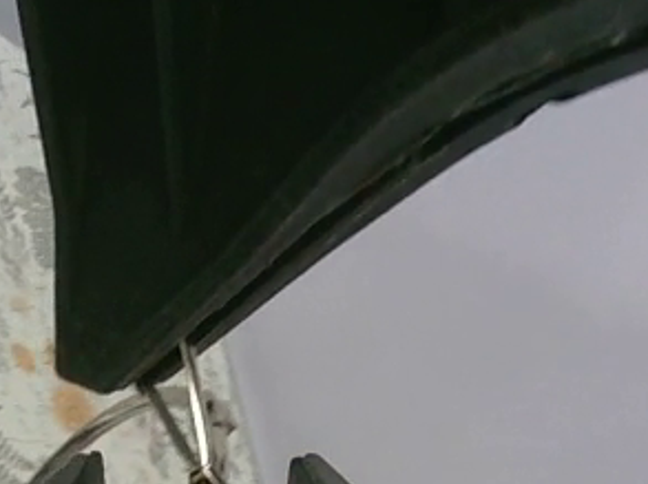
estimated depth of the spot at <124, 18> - 12 cm
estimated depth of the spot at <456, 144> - 12 cm
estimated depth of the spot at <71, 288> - 13 cm
